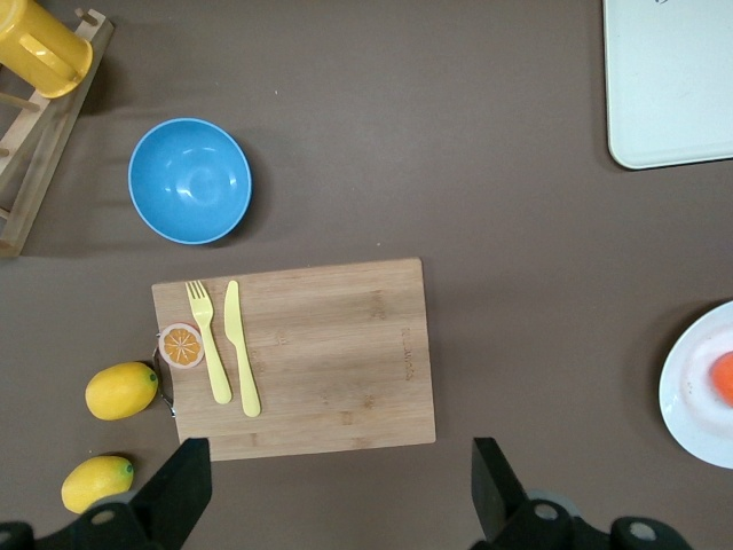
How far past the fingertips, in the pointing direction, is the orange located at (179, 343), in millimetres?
That'd be 378 millimetres.

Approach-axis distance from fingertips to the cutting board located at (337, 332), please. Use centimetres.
Roughly 37.9 centimetres ahead of the tips.

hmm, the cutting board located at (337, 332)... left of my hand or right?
Left!

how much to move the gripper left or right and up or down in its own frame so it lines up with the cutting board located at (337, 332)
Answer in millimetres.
Move 31 millimetres to the left and 36 millimetres down.

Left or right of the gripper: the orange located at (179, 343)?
Easy: left.

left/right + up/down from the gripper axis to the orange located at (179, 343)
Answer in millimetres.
The in-plane displacement from the gripper axis to the orange located at (179, 343) amounts to 226 millimetres to the left and 49 millimetres down.

